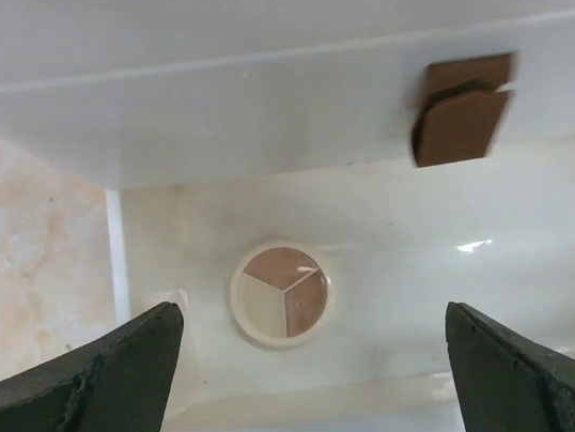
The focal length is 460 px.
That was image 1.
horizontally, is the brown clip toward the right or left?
right
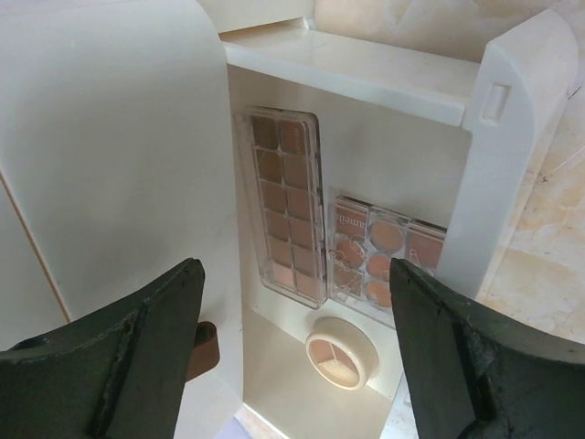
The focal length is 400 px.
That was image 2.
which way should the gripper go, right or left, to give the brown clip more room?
right
